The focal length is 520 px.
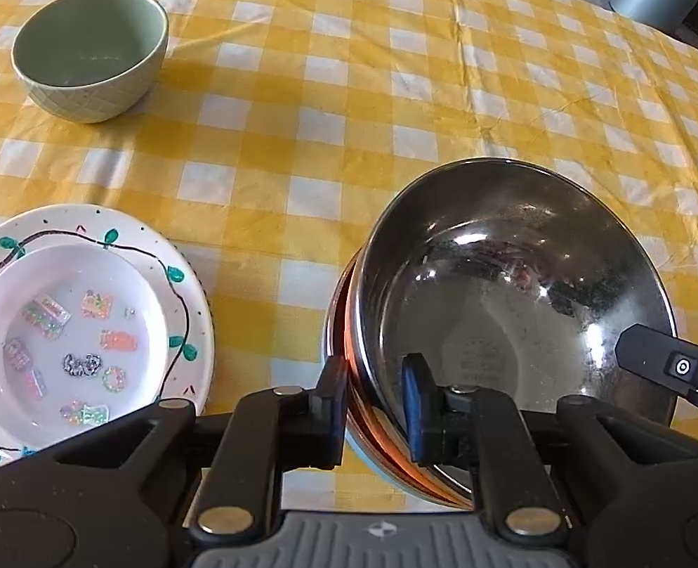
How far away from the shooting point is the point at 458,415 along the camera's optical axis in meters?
0.105

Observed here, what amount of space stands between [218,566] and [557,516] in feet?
0.141

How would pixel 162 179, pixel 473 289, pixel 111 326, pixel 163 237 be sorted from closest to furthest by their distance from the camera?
pixel 473 289 → pixel 111 326 → pixel 163 237 → pixel 162 179

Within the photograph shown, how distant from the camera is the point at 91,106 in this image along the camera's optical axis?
0.819 ft

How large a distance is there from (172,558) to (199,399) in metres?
0.168

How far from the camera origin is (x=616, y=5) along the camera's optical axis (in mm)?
1352

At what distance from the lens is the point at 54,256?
0.221 metres

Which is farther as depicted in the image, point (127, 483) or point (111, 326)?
point (111, 326)

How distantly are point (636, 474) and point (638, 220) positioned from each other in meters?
0.346

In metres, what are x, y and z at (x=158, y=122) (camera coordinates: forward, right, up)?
(0.297, -0.118, 0.097)

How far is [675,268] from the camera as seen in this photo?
0.341 meters

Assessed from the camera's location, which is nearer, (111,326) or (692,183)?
(111,326)

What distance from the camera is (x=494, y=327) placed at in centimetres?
19.2

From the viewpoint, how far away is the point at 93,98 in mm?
243

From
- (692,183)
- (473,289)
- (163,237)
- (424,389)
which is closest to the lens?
(424,389)

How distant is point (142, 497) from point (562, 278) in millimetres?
173

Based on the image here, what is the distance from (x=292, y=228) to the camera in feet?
0.939

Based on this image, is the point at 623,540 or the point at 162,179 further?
the point at 162,179

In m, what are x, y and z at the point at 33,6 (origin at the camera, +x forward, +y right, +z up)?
(0.322, -0.259, 0.215)

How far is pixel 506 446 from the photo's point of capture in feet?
0.265

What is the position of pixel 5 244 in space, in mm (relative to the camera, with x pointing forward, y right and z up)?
(223, -173, 16)

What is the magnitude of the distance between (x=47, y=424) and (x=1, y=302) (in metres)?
0.061

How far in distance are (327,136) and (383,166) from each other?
4.0 centimetres
